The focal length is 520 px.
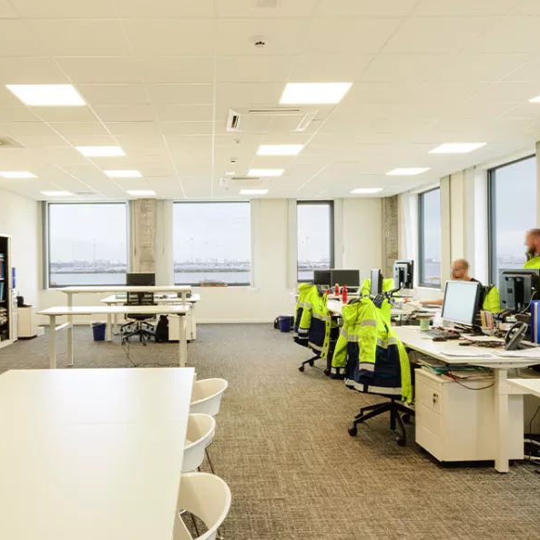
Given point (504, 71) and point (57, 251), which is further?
point (57, 251)

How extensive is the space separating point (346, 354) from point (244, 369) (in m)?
2.93

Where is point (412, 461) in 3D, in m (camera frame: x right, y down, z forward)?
(1.06, 1.43, 3.86)

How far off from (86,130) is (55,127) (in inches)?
13.1

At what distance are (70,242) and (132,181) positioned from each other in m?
4.22

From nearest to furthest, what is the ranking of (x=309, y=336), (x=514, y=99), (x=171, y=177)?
1. (x=514, y=99)
2. (x=309, y=336)
3. (x=171, y=177)

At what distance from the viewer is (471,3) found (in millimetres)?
3217

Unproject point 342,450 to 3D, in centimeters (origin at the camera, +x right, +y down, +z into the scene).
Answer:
(58, 143, 409)

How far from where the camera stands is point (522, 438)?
12.2 feet

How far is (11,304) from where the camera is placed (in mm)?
9892

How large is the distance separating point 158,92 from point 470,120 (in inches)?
139

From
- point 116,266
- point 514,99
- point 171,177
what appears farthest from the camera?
point 116,266

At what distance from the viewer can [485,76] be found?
4.47m

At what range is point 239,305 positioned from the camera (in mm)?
12685

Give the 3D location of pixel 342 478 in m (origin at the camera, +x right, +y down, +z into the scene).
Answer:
(0.50, 1.43, 3.55)

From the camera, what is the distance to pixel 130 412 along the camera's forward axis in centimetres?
246

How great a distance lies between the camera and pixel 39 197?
11.9 m

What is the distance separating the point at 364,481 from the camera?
11.5ft

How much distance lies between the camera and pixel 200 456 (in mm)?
2146

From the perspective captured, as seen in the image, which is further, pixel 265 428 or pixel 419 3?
pixel 265 428

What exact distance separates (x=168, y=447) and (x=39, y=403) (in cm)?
104

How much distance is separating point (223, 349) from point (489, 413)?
575 centimetres

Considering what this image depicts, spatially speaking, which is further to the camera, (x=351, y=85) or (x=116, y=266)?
(x=116, y=266)
